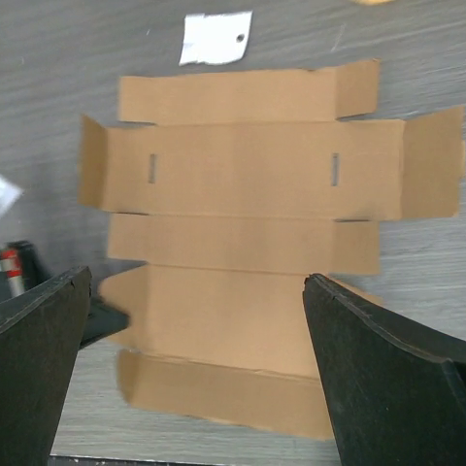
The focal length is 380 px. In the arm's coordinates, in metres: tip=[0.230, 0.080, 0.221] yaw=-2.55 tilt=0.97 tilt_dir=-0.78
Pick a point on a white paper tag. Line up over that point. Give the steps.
White paper tag: at (215, 38)
Where the gripper would land: (261, 268)
Gap right in the picture ≈ -0.044 m
Gap up in the picture ≈ 0.225 m
Picture right, in the arm's axes = (cos(yaw), sin(yaw)) = (cos(-2.55), sin(-2.55)) = (-0.830, -0.558)
Picture up, in the arm's axes = (-sin(yaw), cos(yaw)) = (0.558, -0.830)
Move = gap right × picture right + gap up × picture up = -0.044 × (-0.830, -0.558) + 0.225 × (0.558, -0.830) = (0.162, -0.162) m
New position = tip + move = (0.230, 0.080) + (0.162, -0.162) = (0.392, -0.082) m
Distance to move = √(0.162² + (-0.162)²) = 0.229 m
Lined up before moving (within 0.02 m)? 0.229 ≥ 0.02, so no
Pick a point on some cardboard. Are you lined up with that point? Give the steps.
Cardboard: at (218, 351)
Where the gripper would land: (261, 268)
Gap right in the picture ≈ -0.039 m
Gap up in the picture ≈ -0.078 m
Picture right, in the arm's axes = (cos(yaw), sin(yaw)) = (cos(-2.55), sin(-2.55)) = (-0.830, -0.558)
Picture up, in the arm's axes = (-sin(yaw), cos(yaw)) = (0.558, -0.830)
Move = gap right × picture right + gap up × picture up = -0.039 × (-0.830, -0.558) + (-0.078) × (0.558, -0.830) = (-0.011, 0.087) m
New position = tip + move = (0.230, 0.080) + (-0.011, 0.087) = (0.219, 0.167) m
Distance to move = √((-0.011)² + 0.087²) = 0.088 m
Lined up (within 0.02 m)? 0.088 ≥ 0.02, so no
